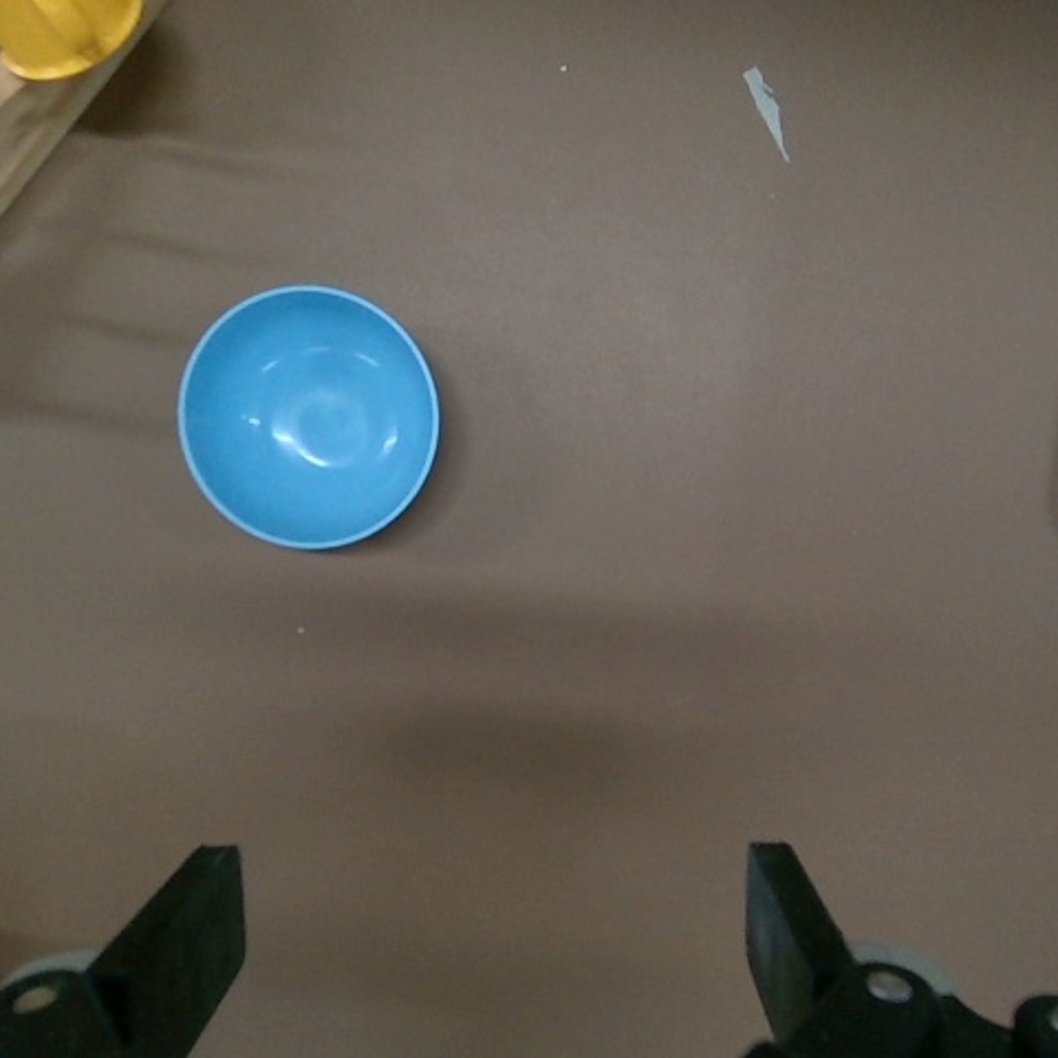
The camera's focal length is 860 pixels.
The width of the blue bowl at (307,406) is 14 centimetres.
